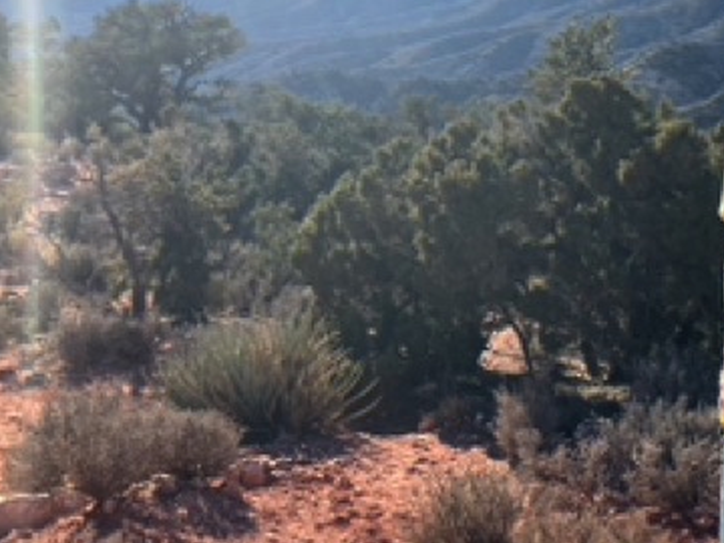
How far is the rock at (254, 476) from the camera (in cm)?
614.5
